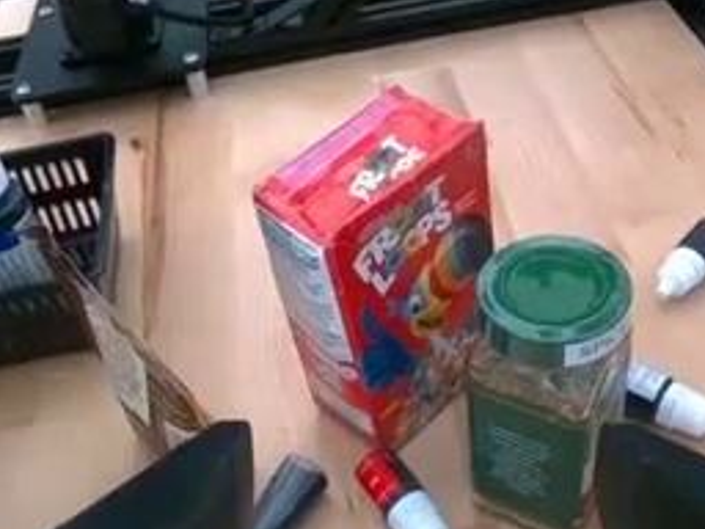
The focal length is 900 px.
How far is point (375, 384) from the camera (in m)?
0.327
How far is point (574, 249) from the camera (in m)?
0.271
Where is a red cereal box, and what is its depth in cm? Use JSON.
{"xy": [370, 252], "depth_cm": 29.2}
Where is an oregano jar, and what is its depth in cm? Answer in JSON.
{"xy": [554, 373], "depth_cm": 25.8}
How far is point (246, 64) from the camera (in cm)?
58.0
